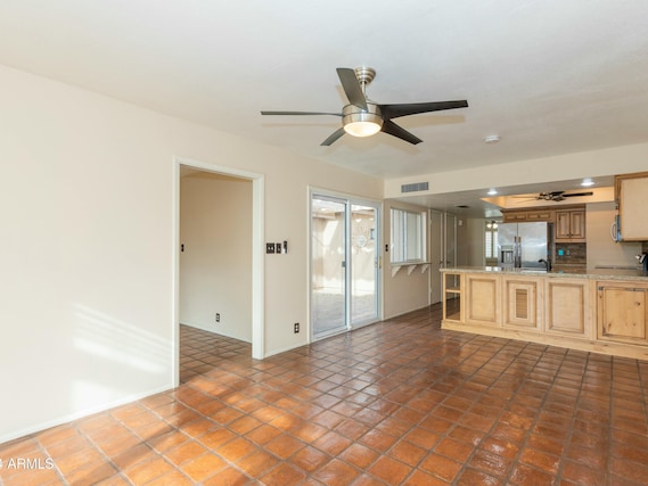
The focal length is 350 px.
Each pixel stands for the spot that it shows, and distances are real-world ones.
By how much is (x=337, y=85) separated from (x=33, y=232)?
7.65 feet

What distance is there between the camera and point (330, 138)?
105 inches

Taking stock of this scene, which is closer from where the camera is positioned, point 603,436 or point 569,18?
point 569,18

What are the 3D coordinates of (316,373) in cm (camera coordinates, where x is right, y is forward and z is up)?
(-7, 346, -128)

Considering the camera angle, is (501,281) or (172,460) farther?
(501,281)

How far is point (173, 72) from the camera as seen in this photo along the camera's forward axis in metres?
2.42

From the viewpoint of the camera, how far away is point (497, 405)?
2.72 meters

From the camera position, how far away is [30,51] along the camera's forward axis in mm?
2206

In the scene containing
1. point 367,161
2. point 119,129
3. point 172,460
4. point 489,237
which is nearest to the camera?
point 172,460

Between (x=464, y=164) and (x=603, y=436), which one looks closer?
(x=603, y=436)

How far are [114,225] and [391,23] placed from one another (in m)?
2.47

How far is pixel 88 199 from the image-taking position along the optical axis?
8.92 ft

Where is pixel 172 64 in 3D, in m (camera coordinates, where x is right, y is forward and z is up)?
(-0.97, 2.31, 1.15)

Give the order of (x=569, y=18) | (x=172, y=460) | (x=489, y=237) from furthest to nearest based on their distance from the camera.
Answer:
(x=489, y=237)
(x=172, y=460)
(x=569, y=18)

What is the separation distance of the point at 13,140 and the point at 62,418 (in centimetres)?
194

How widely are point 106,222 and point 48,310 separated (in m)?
0.72

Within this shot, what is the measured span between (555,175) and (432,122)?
2.23 metres

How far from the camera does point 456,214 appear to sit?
859cm

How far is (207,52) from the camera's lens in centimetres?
217

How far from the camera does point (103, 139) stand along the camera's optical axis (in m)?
2.80

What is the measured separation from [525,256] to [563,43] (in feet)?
20.0

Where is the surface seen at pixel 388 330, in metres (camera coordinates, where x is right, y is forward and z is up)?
(0.97, 5.21, -1.30)

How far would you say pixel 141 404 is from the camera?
9.42ft
